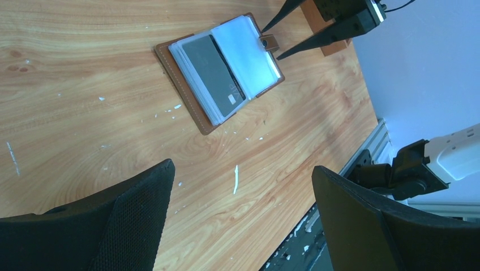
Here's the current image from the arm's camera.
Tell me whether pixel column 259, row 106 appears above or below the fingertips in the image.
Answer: Pixel column 259, row 106 appears above the fingertips in the image.
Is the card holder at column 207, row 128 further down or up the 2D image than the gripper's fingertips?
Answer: In the 2D image, the card holder at column 207, row 128 appears further up.
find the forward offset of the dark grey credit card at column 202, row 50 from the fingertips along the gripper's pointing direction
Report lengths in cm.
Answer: I'd say 16 centimetres.
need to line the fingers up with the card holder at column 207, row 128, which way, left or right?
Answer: Should be left.
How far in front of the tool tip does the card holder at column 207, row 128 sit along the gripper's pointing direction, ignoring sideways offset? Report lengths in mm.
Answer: 98 millimetres from the fingertips.
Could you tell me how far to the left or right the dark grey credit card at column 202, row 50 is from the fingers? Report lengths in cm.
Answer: It's 5 centimetres to the left.
